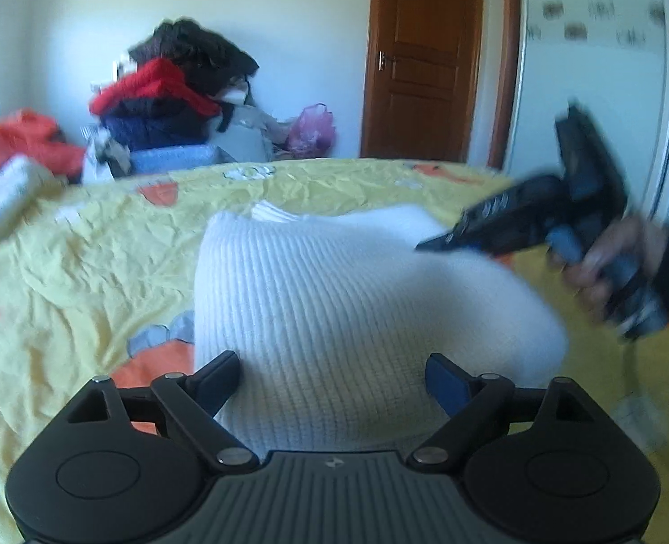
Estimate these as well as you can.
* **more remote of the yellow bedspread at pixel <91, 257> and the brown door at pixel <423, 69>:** brown door
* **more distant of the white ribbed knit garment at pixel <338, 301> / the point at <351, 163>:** point at <351, 163>
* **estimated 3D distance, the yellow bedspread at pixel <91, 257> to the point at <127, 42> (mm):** 2312
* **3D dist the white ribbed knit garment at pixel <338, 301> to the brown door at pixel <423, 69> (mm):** 2536
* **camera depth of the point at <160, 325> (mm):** 227
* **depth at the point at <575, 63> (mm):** 808
